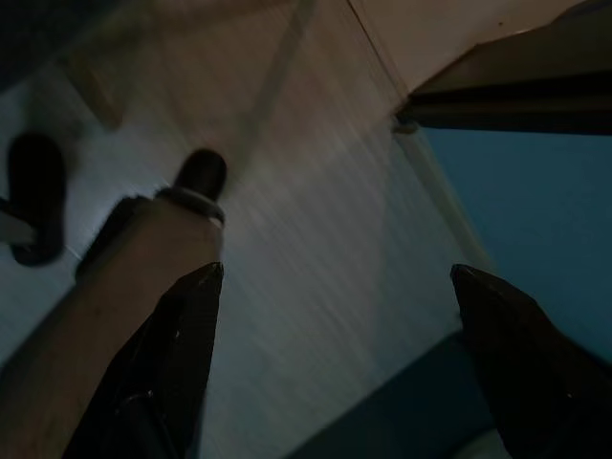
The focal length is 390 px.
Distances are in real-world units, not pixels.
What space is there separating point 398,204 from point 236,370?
16.00 inches

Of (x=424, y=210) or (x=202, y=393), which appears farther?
(x=424, y=210)

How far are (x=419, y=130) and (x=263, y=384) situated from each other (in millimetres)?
503

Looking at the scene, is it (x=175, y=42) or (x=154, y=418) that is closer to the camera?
(x=154, y=418)

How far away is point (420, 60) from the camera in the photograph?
639mm

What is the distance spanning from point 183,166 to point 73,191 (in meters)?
0.156

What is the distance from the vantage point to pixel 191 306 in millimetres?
88

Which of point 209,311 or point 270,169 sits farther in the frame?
point 270,169

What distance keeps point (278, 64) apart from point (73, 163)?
0.328 metres

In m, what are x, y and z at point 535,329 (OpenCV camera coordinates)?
(0.046, 0.021, 0.078)

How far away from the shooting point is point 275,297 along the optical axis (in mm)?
666

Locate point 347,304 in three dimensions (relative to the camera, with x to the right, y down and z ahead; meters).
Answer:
(0.076, 0.143, 0.702)

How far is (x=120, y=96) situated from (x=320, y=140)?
30.0 centimetres

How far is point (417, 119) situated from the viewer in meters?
0.556

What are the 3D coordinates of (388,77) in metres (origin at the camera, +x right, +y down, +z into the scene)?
(0.136, -0.241, 0.633)

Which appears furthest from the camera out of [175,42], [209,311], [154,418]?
[175,42]

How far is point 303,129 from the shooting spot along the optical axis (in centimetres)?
61.6

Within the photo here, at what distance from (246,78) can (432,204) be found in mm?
386

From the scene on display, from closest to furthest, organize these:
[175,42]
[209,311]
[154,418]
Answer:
[154,418], [209,311], [175,42]

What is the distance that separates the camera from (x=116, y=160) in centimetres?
55.6

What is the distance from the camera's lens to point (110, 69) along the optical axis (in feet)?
1.730

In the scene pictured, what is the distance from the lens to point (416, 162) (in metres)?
0.650

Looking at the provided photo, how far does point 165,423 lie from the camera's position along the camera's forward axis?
0.071 metres
